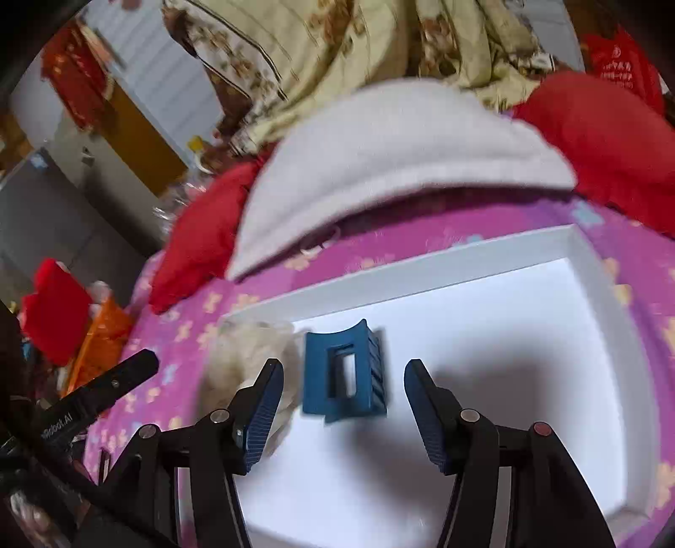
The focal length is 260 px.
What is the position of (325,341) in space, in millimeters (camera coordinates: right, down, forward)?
(-10, 30, 184)

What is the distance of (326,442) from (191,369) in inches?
8.98

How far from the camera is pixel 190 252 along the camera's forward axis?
39.7cm

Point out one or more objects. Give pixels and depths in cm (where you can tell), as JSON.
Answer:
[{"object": "scrunchie", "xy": [244, 358], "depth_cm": 20.7}, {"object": "tray", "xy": [599, 295]}, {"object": "orange basket", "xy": [101, 337]}]

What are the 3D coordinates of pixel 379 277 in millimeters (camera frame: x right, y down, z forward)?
(30, -17, 198)

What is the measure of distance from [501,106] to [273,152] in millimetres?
516

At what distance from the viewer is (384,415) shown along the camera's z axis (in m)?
0.160

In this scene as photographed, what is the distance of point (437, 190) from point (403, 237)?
0.082 m

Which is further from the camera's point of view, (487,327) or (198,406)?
(198,406)

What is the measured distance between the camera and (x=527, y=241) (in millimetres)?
150

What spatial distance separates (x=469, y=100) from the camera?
0.210m

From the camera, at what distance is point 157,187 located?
3.429 ft

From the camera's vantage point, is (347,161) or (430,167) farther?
(347,161)

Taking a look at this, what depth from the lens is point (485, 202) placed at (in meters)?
0.225

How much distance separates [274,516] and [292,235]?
27.5 cm

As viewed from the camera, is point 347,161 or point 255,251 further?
point 255,251

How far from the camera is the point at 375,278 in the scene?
200 millimetres

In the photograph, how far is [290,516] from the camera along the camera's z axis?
0.138m
